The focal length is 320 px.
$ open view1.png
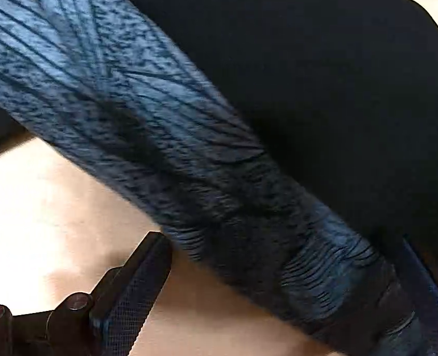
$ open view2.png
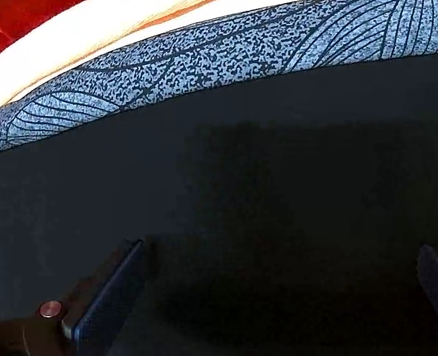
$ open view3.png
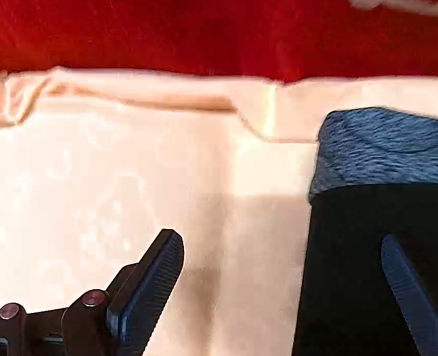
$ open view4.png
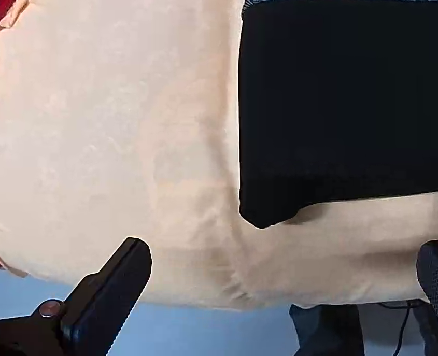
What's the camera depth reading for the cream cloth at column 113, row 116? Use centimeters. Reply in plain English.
Maybe 37.7cm.
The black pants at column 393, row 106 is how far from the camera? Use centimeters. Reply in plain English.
Maybe 21.5cm.
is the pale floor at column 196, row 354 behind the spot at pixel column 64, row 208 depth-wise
Yes
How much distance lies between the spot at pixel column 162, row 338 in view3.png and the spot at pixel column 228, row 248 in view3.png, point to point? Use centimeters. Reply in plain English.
~8.8cm
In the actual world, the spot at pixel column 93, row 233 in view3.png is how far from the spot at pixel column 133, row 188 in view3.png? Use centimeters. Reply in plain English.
About 5.3cm, straight-line.
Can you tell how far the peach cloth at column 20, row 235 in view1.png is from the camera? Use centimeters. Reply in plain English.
Its depth is about 13.5cm.
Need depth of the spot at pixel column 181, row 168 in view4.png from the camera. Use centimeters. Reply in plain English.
Maybe 34.5cm.
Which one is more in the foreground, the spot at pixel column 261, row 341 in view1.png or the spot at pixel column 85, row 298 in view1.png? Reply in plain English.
the spot at pixel column 85, row 298 in view1.png
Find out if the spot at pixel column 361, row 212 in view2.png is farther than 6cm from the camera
Yes
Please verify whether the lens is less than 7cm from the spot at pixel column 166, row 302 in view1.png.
No
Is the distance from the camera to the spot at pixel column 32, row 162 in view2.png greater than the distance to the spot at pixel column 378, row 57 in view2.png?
Yes
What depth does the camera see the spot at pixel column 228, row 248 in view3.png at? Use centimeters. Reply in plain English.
Depth: 21.5cm.
